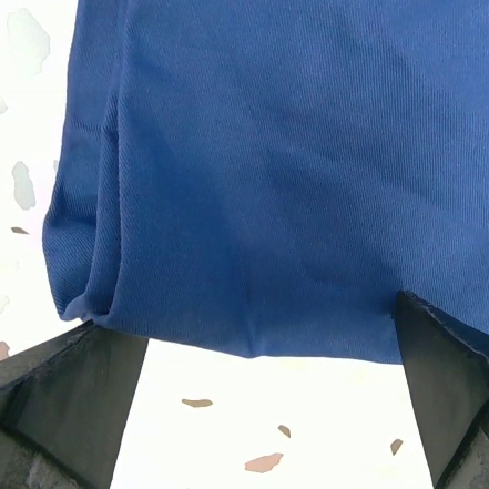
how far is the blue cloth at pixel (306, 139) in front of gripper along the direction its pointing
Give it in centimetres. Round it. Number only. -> 3
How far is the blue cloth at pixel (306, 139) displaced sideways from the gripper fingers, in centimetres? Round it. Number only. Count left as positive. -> -1
